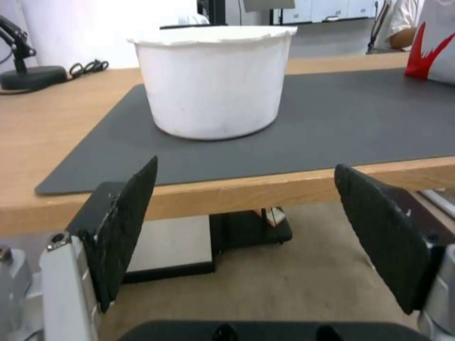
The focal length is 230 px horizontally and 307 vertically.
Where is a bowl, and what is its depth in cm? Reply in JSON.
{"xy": [213, 86], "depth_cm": 26.1}
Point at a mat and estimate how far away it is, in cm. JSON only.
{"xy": [356, 118], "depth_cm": 34.8}
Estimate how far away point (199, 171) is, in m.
0.248
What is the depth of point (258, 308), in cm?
100.1
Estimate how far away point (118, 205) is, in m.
0.090
